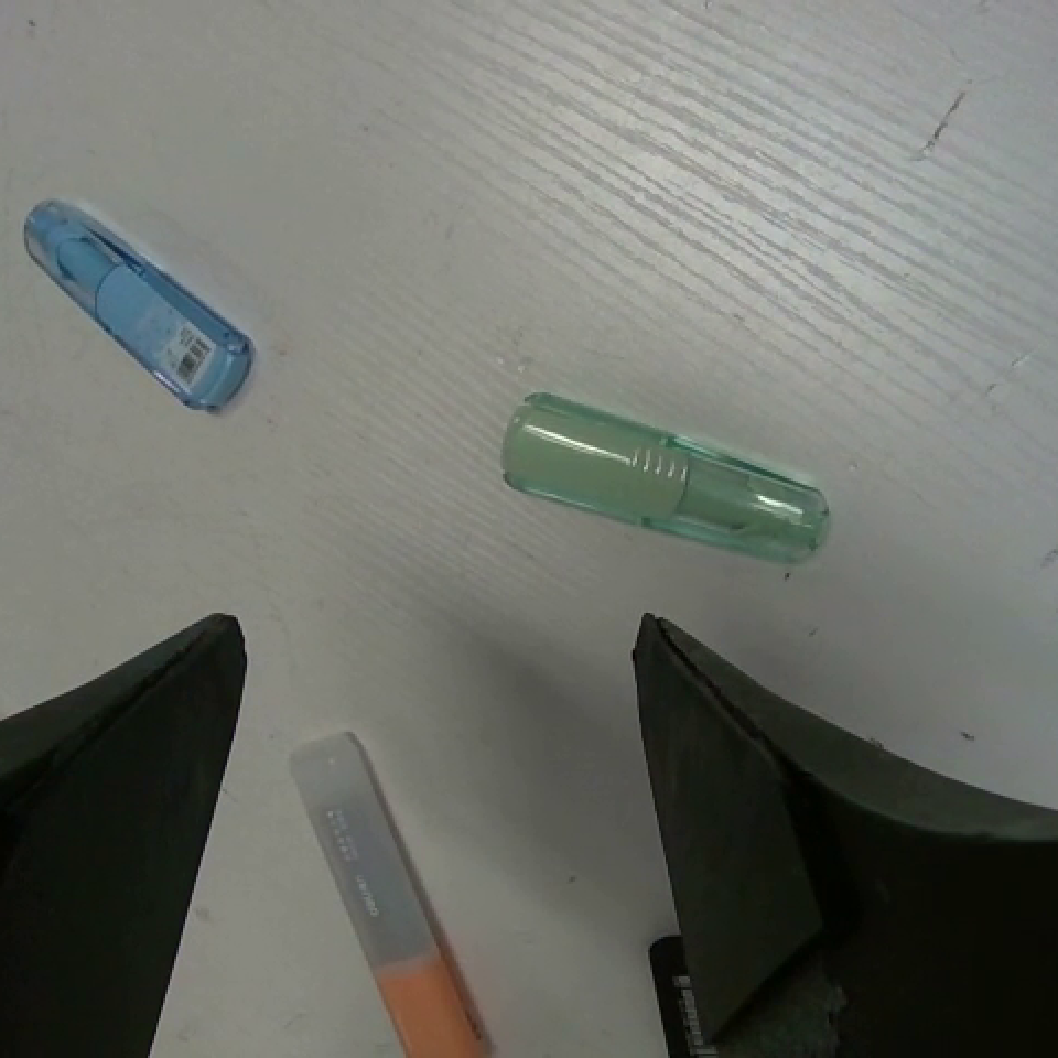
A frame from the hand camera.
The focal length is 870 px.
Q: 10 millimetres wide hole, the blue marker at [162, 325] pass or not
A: no
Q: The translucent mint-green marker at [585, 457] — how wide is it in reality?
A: 25 millimetres
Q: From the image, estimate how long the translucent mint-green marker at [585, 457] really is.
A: 85 millimetres
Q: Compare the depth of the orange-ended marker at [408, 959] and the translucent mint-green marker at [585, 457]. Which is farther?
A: the orange-ended marker
